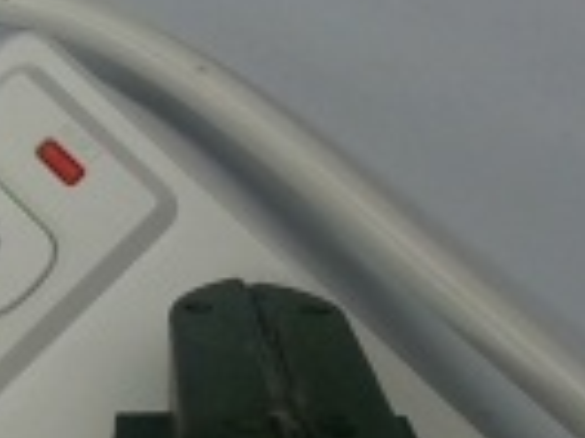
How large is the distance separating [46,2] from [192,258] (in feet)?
0.17

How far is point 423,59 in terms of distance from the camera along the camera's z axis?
5.82 inches

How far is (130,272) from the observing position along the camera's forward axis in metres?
0.11

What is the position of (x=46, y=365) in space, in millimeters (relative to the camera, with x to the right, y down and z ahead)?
(-29, 17, 109)

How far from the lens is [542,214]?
0.14 m

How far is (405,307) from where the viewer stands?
0.14 meters

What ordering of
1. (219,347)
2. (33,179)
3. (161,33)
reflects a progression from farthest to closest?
1. (161,33)
2. (33,179)
3. (219,347)

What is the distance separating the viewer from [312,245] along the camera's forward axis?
140 millimetres

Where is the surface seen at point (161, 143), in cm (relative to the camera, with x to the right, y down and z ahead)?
(-1.6, -0.9, 11.8)

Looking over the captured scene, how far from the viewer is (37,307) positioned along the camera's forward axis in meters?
0.11

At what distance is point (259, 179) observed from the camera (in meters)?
0.14

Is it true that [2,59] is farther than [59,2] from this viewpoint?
No

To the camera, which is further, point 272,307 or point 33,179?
point 33,179

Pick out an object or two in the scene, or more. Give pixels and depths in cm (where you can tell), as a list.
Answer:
- small indicator [59, 161]: 11.4 cm
- cable [334, 196]

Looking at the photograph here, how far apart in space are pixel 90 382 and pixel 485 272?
59 millimetres

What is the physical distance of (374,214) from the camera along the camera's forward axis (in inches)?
4.98

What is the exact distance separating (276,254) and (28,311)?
2.9 cm

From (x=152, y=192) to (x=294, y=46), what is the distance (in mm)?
44
